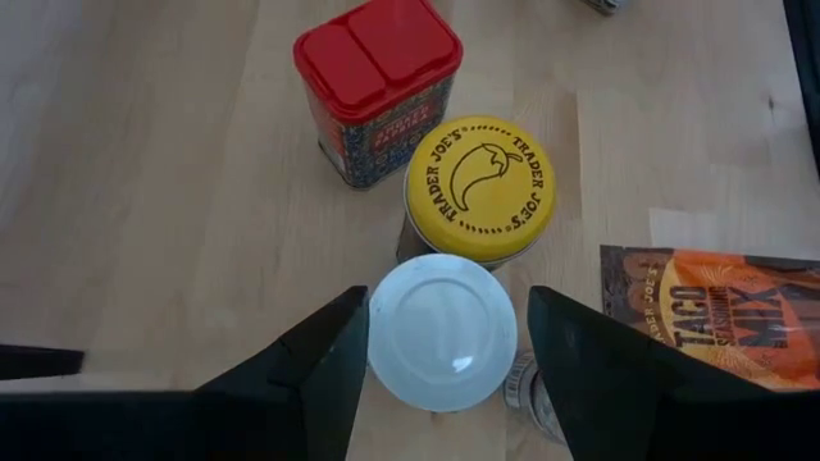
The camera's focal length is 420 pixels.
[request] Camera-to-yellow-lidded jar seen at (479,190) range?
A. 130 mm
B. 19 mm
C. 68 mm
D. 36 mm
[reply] A. 130 mm
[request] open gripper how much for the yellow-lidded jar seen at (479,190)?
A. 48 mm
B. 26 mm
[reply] A. 48 mm
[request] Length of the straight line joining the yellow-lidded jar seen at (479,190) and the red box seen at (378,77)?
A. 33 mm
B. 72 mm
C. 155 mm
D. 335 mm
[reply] B. 72 mm
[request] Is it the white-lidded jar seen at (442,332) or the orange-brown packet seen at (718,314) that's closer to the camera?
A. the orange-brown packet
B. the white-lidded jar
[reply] B. the white-lidded jar
